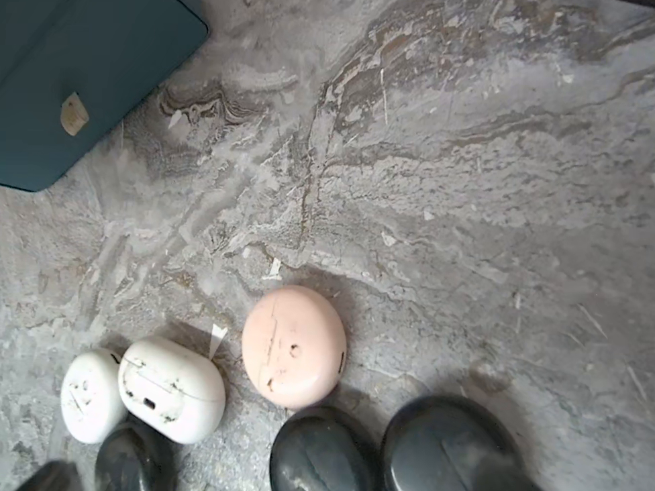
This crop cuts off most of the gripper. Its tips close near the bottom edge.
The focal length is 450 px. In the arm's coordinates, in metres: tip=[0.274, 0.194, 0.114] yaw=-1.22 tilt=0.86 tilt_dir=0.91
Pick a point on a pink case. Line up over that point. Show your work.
Pink case: pixel (292, 346)
Where the gripper would land: (405, 425)
Offset right in the image ≈ -0.047 m
Offset up in the image ≈ 0.027 m
Image right, in the arm's axes = (cos(yaw), sin(yaw)) = (cos(-1.22), sin(-1.22)) = (0.344, -0.939)
Image up, in the arm's axes = (-sin(yaw), cos(yaw)) = (0.939, 0.344)
Move = offset right × image right + offset up × image up = -0.047 × (0.344, -0.939) + 0.027 × (0.939, 0.344) = (0.009, 0.053) m
New position = tip + move = (0.274, 0.194) + (0.009, 0.053) = (0.283, 0.247) m
Distance to move = √(0.009² + 0.053²) = 0.054 m
Already lined up (within 0.02 m)? 0.054 ≥ 0.02, so no
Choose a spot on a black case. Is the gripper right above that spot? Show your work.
Black case: pixel (436, 472)
Where the gripper would land: (405, 425)
Offset right in the image ≈ 0.011 m
Offset up in the image ≈ -0.014 m
Image right, in the arm's axes = (cos(yaw), sin(yaw)) = (cos(-1.22), sin(-1.22)) = (0.344, -0.939)
Image up, in the arm's axes = (-sin(yaw), cos(yaw)) = (0.939, 0.344)
Move = offset right × image right + offset up × image up = 0.011 × (0.344, -0.939) + (-0.014) × (0.939, 0.344) = (-0.009, -0.015) m
New position = tip + move = (0.274, 0.194) + (-0.009, -0.015) = (0.265, 0.179) m
Distance to move = √((-0.009)² + (-0.015)²) = 0.017 m
Lined up (within 0.02 m)? 0.017 < 0.02, so yes
